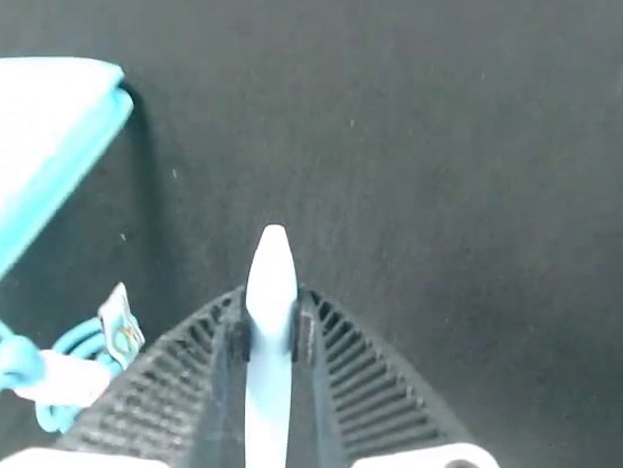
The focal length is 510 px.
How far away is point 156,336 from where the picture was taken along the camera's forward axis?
9.10 inches

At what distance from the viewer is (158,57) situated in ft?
0.93

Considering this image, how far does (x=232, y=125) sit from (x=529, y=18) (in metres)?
0.17

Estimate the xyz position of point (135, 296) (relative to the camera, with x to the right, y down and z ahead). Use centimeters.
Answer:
(-8.3, 2.9, 23.8)

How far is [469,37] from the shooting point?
10.96 inches

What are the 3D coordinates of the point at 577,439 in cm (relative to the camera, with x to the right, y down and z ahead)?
(10.9, 8.4, 21.0)

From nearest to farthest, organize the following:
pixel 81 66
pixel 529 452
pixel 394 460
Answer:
pixel 394 460 < pixel 529 452 < pixel 81 66

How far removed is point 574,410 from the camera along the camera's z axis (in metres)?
0.21

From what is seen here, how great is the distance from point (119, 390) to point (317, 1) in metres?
0.26

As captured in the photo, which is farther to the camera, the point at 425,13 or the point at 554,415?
the point at 425,13

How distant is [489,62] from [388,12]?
0.203ft

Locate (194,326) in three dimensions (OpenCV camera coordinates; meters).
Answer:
(-0.026, 0.020, 0.111)

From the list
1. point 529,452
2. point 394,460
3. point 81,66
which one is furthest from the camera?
point 81,66

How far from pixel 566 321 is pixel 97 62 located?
0.27 metres

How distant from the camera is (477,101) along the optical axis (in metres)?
0.27

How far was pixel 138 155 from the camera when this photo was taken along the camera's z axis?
264 mm

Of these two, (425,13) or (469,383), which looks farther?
(425,13)

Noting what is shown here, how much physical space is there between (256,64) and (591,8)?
18.4 centimetres

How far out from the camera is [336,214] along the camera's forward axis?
9.77 inches

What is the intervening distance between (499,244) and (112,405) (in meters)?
0.20

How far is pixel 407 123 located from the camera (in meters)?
0.26

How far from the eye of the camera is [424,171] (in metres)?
0.25

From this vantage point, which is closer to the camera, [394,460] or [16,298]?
[394,460]
